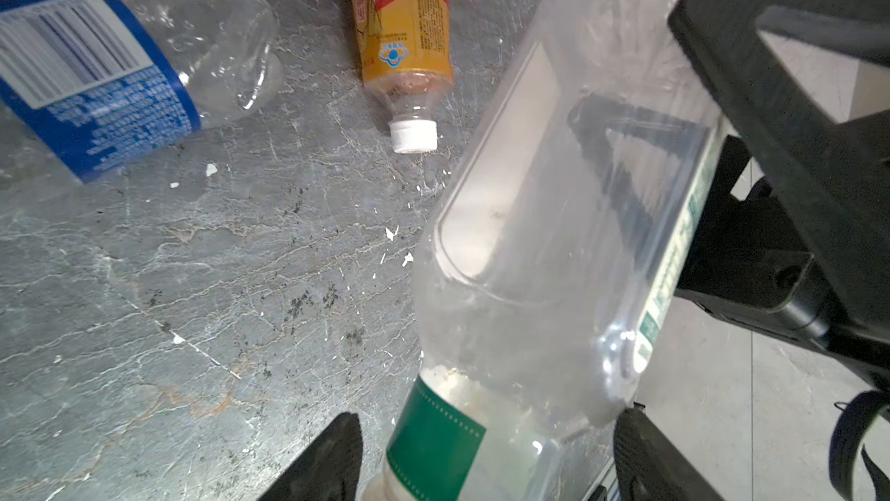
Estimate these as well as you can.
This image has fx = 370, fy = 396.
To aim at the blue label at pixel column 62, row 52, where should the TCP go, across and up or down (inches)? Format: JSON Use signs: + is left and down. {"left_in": 5.0, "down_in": -3.2}
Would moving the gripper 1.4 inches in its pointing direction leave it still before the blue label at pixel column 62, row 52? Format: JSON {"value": true}
